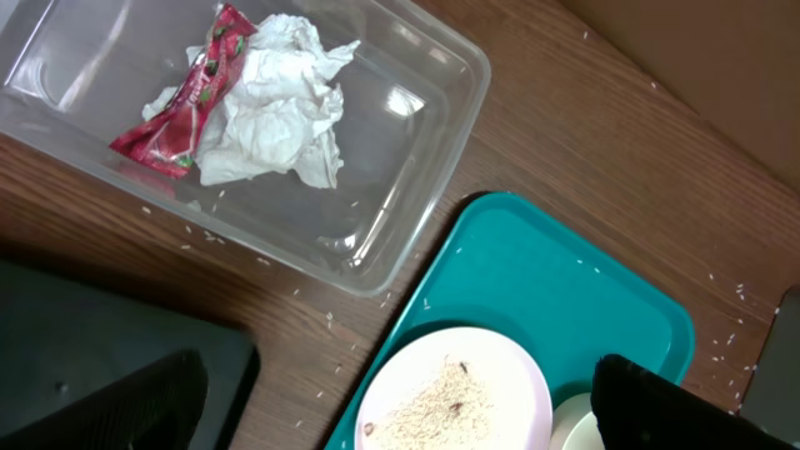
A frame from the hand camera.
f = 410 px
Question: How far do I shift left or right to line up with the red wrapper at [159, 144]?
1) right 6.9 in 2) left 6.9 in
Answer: 2

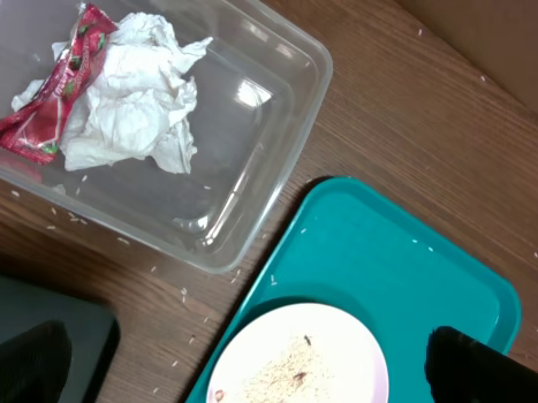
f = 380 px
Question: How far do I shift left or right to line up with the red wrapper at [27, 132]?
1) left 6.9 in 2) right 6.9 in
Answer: 1

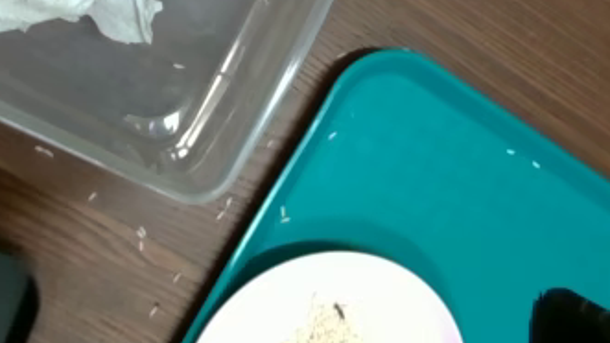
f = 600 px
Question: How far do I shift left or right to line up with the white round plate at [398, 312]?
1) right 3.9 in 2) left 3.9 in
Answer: 1

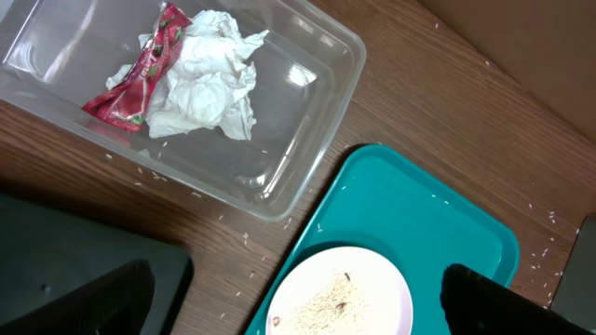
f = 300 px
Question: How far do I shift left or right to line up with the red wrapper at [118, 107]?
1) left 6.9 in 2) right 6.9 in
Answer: 1

